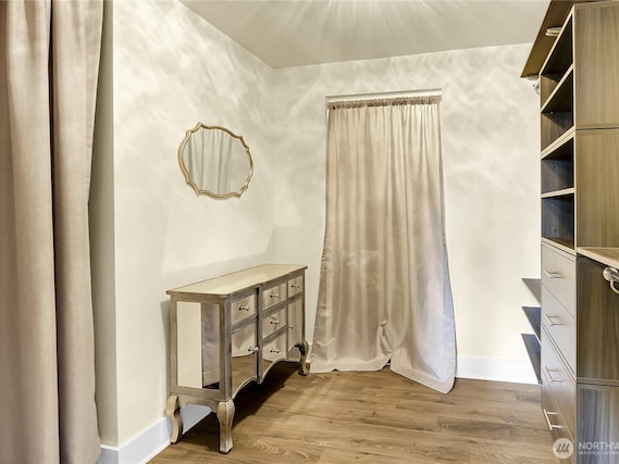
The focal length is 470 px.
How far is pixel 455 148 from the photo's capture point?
3584mm

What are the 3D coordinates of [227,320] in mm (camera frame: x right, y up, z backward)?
(-422, -456, -2443)

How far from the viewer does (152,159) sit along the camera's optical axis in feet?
8.16

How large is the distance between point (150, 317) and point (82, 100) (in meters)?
1.12

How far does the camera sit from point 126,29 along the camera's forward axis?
229cm

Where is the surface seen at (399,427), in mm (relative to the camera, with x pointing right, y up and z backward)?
(527, -1143, -2767)

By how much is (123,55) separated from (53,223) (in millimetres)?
875

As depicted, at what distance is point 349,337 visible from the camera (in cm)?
380

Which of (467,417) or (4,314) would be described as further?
(467,417)

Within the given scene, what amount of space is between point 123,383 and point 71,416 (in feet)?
1.00

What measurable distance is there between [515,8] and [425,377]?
98.6 inches

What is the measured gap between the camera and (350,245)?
12.5 ft

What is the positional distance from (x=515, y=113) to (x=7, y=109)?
10.3 ft

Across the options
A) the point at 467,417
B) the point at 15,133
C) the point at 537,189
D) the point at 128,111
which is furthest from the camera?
the point at 537,189

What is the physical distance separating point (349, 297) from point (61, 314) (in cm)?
228

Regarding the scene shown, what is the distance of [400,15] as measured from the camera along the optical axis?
9.58 ft

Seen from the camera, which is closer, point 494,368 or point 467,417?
point 467,417

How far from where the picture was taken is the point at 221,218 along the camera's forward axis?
317cm

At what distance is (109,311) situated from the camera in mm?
2252

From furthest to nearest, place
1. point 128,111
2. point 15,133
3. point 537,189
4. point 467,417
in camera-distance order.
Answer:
point 537,189
point 467,417
point 128,111
point 15,133

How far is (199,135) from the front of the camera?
9.49 feet

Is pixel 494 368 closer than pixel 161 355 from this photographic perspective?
No

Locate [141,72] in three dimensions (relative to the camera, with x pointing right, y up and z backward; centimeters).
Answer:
(-85, 82, -240)
